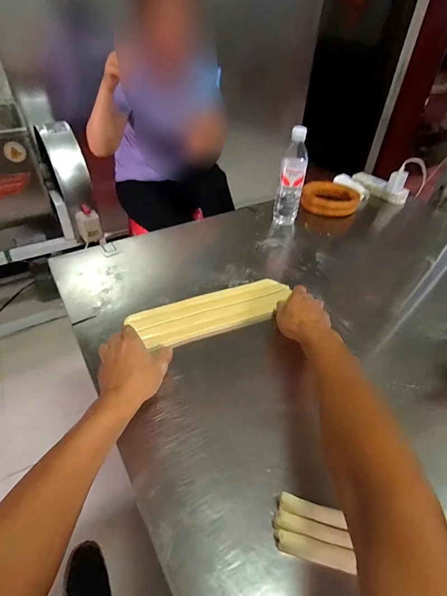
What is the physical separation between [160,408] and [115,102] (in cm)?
98.9

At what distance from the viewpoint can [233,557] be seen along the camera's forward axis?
1.171 ft

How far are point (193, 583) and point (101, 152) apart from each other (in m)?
1.20

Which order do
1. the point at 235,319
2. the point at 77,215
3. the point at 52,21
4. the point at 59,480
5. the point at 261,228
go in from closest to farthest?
the point at 59,480 < the point at 235,319 < the point at 261,228 < the point at 77,215 < the point at 52,21

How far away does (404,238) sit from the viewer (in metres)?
1.17

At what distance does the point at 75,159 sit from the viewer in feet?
4.64

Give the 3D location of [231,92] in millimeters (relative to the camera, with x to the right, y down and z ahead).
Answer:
(60, -1525, 2476)

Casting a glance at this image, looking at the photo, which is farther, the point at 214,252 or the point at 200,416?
the point at 214,252

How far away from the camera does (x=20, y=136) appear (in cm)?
121.2

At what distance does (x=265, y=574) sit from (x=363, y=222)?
105.1 centimetres

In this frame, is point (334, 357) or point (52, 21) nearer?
point (334, 357)

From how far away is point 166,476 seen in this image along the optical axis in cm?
41.4

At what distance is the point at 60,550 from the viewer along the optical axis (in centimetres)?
31.1

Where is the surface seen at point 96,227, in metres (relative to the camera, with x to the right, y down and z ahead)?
(-0.563, -0.313, 1.477)

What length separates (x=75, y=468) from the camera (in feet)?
1.11

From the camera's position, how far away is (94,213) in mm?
1471

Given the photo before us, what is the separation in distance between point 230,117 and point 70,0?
120.7 cm

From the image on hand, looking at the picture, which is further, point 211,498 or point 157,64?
point 157,64

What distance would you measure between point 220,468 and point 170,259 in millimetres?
662

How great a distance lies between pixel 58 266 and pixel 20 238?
4.740 feet

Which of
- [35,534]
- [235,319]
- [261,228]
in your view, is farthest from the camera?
[261,228]

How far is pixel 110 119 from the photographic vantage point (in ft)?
3.54

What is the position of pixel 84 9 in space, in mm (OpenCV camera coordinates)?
(-779, -1623, 1878)
